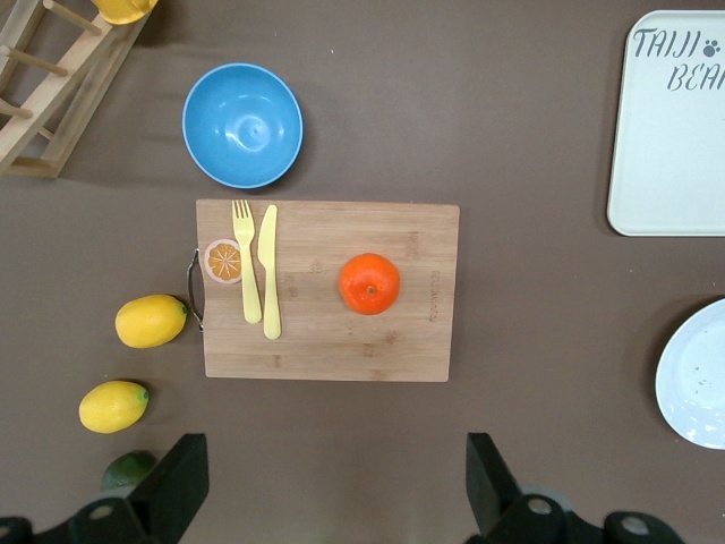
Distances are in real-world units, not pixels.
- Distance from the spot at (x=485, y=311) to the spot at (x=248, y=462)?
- 40.2 centimetres
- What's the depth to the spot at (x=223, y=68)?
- 48.7 centimetres
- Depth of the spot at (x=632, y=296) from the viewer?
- 59.2 centimetres
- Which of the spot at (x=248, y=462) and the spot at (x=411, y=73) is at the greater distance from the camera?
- the spot at (x=248, y=462)
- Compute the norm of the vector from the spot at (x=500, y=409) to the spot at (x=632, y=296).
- 23.8 centimetres
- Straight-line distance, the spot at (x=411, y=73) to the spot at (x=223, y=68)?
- 22.0 centimetres
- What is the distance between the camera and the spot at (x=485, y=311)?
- 59.3 centimetres
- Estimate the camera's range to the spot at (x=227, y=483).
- 63.9 centimetres
